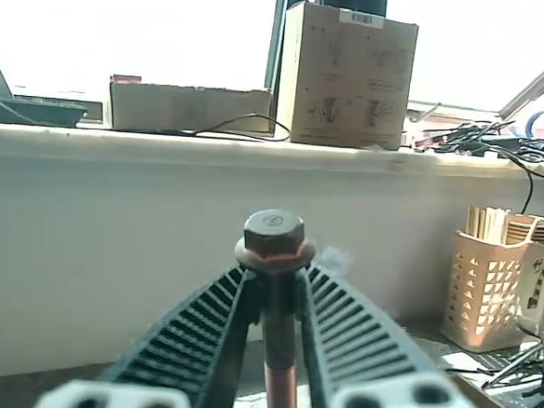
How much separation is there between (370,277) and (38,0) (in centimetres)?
78.0

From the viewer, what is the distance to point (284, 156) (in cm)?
50.3

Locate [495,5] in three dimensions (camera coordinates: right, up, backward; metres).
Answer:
(0.624, 0.557, -1.164)

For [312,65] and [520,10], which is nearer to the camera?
[312,65]

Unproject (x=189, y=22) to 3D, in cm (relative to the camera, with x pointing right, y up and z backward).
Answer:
(-17.5, 38.5, -89.8)

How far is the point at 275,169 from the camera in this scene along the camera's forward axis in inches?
21.07

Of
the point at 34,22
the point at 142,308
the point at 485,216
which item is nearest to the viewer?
the point at 142,308

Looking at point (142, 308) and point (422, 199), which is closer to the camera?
point (142, 308)

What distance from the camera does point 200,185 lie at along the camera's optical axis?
50.2 cm

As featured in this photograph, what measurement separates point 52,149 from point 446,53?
106.7 cm

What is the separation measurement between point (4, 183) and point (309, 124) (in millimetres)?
361

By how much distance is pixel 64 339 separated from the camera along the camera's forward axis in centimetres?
46.8

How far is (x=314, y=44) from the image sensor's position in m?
0.554

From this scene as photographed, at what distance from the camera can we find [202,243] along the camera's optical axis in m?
0.514

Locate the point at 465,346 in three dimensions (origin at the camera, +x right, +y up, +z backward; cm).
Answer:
(27.3, -20.2, -58.9)

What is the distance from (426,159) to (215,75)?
21.10 inches

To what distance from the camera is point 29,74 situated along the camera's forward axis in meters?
0.813

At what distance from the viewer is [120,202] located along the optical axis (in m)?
0.470

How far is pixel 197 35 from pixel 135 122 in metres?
0.477

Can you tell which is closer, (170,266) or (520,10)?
(170,266)

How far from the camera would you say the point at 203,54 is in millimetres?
921

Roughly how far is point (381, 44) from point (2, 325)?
0.578 metres

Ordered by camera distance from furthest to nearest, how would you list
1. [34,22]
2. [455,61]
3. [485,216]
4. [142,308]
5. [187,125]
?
[455,61] → [34,22] → [485,216] → [187,125] → [142,308]
